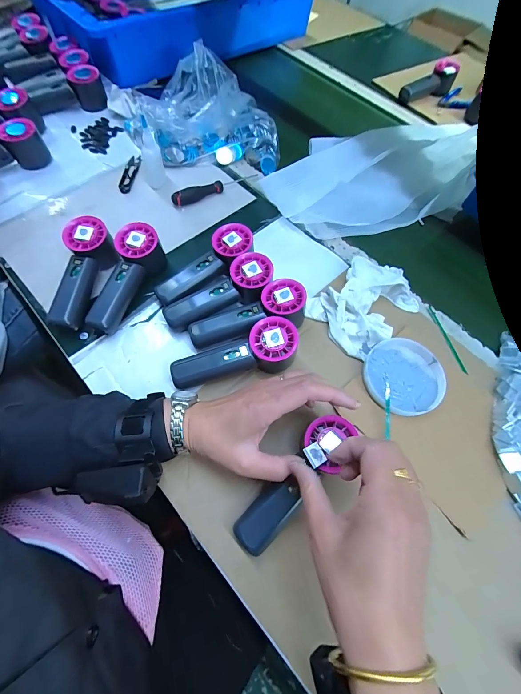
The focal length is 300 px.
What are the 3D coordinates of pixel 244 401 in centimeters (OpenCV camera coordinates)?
(-1.5, 5.2, 28.9)

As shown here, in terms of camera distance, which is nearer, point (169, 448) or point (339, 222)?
point (169, 448)

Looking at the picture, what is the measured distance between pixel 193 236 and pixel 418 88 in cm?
70.6

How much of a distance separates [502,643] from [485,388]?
26.2cm

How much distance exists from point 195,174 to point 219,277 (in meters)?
0.290

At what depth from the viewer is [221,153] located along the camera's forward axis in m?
0.565

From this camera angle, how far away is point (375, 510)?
20.3 cm

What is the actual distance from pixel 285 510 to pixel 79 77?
32.58 inches

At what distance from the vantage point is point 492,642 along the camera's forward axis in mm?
289

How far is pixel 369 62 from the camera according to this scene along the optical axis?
97.8 cm

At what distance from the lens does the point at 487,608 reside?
0.302 meters

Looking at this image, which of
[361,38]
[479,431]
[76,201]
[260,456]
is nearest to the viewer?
[260,456]

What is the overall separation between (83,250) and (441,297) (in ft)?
2.447

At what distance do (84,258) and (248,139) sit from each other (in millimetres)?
373

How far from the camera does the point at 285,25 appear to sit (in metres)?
0.786

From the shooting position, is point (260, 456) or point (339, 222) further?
point (339, 222)

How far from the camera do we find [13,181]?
0.526m

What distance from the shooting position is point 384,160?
1.751 feet

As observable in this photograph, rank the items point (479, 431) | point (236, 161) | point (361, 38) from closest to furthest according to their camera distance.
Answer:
point (479, 431)
point (236, 161)
point (361, 38)

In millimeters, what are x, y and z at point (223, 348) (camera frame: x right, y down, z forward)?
(-45, 2, 371)

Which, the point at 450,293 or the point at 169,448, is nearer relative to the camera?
the point at 169,448

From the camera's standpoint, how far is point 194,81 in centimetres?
58.8

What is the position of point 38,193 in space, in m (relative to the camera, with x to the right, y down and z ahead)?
(-0.381, -0.263, 0.520)
